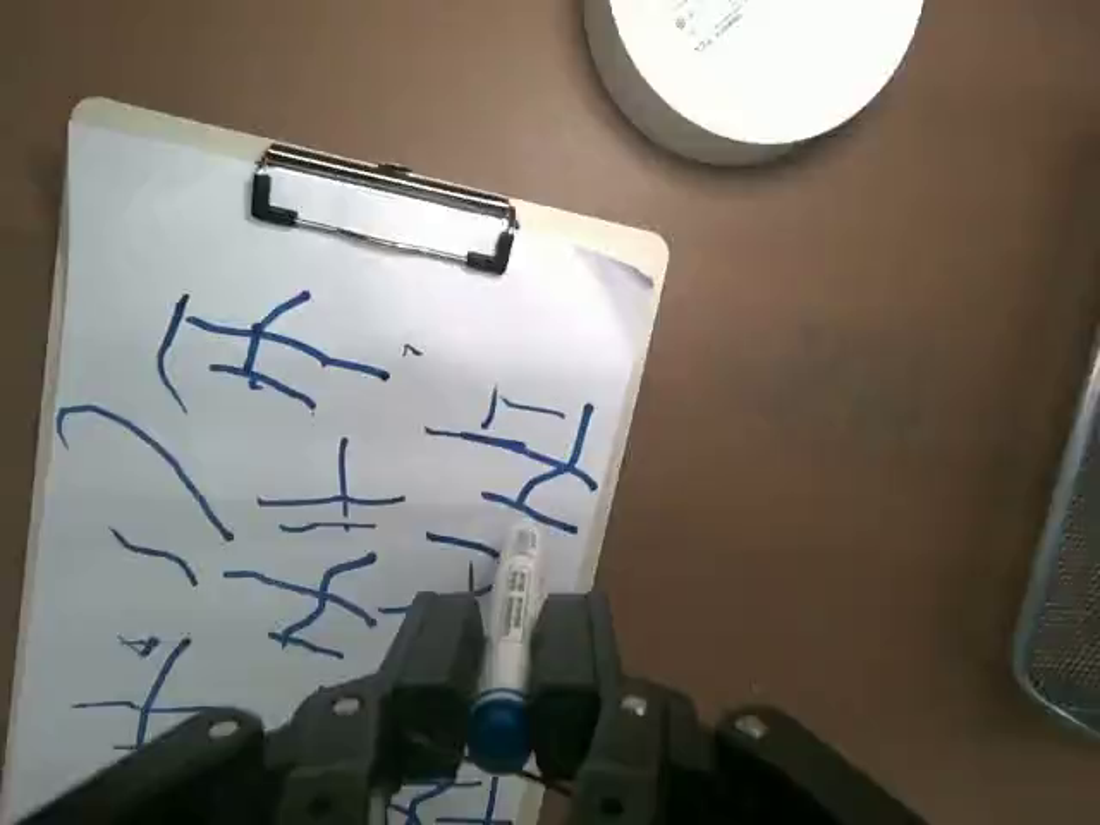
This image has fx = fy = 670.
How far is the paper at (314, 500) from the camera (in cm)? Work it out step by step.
Physical size ~ 21.8 cm
Edges: (40, 472), (600, 530)
Size in the image = sqrt((600 - 40)**2 + (530 - 472)**2) = 563 px
Depth = focal length * physical size / size in the image = 670 * 21.8 / 563 = 25.9 cm
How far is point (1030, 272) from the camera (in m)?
0.295
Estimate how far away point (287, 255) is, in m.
0.246
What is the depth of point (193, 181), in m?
0.237
